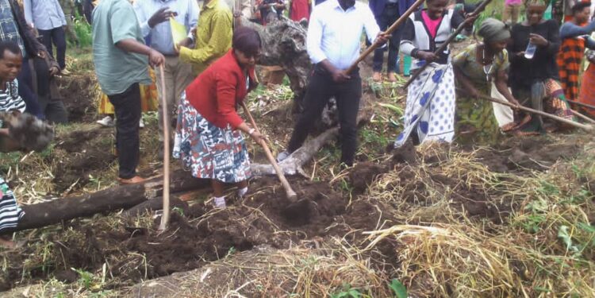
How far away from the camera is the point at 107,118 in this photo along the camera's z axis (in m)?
5.92

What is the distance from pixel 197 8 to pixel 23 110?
2056 mm

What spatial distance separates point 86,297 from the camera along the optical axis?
2668mm

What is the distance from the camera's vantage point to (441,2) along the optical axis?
14.1 ft

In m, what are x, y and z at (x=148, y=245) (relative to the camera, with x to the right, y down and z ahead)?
(-1.00, 0.65, 3.28)

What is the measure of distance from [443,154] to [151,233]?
2531mm

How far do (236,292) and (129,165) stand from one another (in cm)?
224

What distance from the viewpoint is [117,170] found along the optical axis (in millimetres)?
4984

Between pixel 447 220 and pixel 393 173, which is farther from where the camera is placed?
pixel 393 173

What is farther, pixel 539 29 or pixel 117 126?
pixel 539 29

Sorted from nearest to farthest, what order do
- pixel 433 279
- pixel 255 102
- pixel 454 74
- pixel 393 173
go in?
pixel 433 279 < pixel 393 173 < pixel 454 74 < pixel 255 102

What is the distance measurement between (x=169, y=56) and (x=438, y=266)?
340cm

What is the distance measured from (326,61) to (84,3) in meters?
7.60

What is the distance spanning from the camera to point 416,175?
153 inches

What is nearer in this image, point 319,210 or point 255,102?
point 319,210

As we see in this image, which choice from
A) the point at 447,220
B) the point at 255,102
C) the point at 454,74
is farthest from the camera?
the point at 255,102

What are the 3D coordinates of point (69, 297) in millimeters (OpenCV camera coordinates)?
(-1286, 836, 2736)

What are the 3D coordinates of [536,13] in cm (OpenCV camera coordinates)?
(254, -143, 516)

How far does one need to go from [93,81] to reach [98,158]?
273cm

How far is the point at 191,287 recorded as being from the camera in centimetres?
276

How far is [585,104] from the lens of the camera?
549 centimetres

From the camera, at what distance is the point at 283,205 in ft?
12.2

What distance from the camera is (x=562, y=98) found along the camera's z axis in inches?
209
